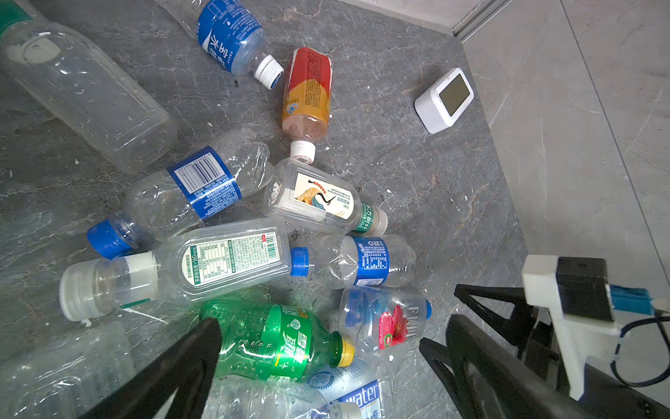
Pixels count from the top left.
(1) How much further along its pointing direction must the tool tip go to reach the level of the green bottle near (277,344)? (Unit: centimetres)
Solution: 6.9 centimetres
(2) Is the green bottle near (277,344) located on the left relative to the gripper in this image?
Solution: yes
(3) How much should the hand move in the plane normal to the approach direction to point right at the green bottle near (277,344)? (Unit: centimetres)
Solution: left by 4.8 centimetres; down by 11.0 centimetres
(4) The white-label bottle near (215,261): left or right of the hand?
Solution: left
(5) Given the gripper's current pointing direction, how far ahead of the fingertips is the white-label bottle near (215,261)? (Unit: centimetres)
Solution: 9.3 centimetres
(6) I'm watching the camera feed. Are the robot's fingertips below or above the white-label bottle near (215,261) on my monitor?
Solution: below
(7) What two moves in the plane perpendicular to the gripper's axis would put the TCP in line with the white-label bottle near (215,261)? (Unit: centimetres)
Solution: left by 9.8 centimetres; down by 4.3 centimetres
